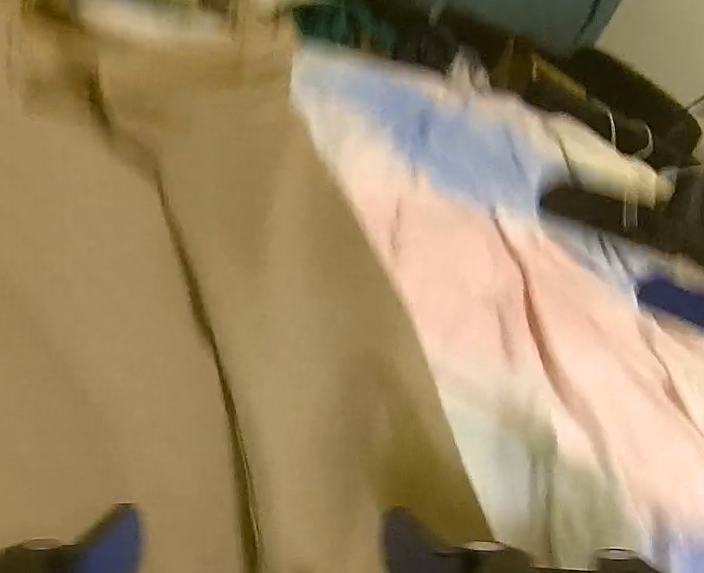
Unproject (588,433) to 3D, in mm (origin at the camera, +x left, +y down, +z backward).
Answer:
(-159, 91, -377)

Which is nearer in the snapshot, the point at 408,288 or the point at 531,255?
the point at 408,288

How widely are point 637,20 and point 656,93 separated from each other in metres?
0.380

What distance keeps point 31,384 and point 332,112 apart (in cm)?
44.1

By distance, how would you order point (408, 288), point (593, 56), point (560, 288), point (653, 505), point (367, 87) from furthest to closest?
point (593, 56)
point (367, 87)
point (560, 288)
point (408, 288)
point (653, 505)

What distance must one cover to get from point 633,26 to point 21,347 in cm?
226.7

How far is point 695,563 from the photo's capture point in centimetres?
32.1

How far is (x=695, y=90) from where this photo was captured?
170.8 centimetres

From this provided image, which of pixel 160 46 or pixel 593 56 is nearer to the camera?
pixel 160 46

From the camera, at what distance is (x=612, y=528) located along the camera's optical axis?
0.319m

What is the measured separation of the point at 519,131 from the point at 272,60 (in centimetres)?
37.3

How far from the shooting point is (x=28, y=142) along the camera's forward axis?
358mm

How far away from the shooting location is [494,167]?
26.62 inches

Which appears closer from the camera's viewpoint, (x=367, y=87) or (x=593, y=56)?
(x=367, y=87)

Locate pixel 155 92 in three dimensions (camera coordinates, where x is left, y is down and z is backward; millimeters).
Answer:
(146, -155, -444)

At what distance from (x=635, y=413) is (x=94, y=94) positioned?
1.519 feet

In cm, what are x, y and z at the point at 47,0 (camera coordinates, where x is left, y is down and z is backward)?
(27.3, -28.3, -48.5)

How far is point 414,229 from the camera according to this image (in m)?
0.504

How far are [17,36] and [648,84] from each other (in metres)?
1.871

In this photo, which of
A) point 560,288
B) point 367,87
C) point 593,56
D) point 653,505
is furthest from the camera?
point 593,56

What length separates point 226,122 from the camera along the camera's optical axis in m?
0.460

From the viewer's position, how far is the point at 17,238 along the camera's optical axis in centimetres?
29.6

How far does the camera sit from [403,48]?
1394 mm
